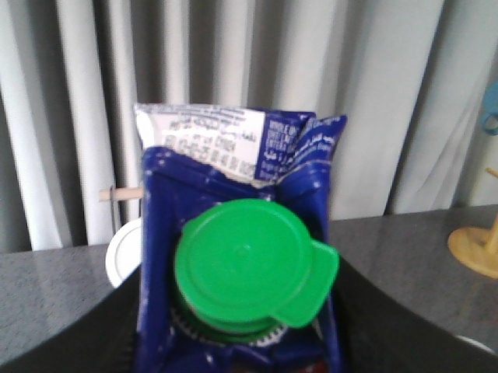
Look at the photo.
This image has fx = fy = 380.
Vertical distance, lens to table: 41.1 centimeters
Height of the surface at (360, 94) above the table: 24.7 centimeters
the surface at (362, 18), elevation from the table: 36.4 centimeters
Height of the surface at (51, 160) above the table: 16.0 centimeters
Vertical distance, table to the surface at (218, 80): 27.6 centimeters
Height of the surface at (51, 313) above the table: 0.0 centimeters
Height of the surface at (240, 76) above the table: 28.5 centimeters
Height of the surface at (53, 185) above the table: 11.9 centimeters
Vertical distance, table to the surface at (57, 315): 0.0 centimeters
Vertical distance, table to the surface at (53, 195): 10.4 centimeters
